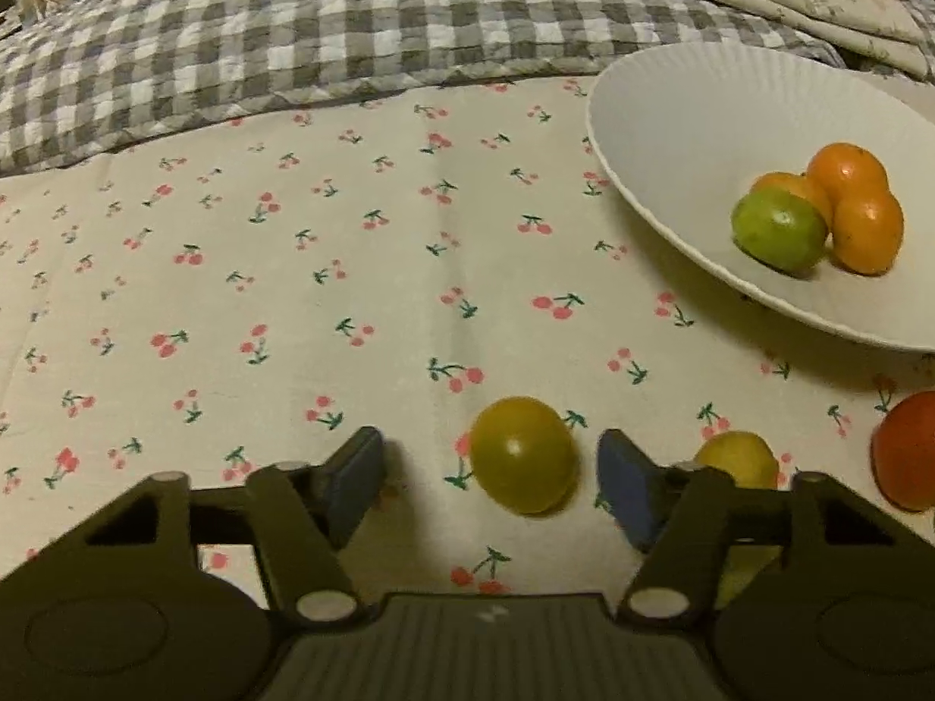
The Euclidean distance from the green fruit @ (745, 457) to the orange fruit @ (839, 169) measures 14.7 cm.
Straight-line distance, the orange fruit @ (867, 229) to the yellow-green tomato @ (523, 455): 15.7 cm.
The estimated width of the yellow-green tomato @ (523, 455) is 2.8 cm.
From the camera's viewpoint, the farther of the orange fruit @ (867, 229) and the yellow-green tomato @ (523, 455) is the orange fruit.
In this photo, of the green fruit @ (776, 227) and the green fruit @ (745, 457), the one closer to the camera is the green fruit @ (745, 457).
